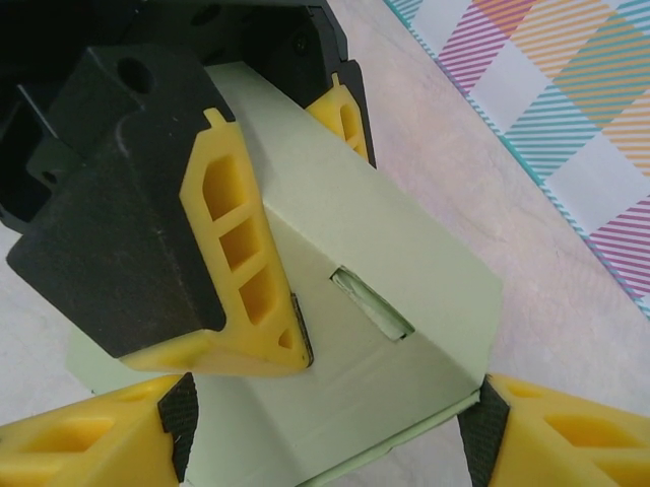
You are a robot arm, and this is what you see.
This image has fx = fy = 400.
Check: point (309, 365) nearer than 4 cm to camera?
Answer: No
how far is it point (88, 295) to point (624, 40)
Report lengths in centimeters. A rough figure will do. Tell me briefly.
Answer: About 55 cm, straight-line.
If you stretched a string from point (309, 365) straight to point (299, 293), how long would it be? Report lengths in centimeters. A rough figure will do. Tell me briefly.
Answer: 2 cm or so.
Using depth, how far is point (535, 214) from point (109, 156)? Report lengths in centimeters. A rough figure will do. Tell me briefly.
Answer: The distance is about 49 cm.
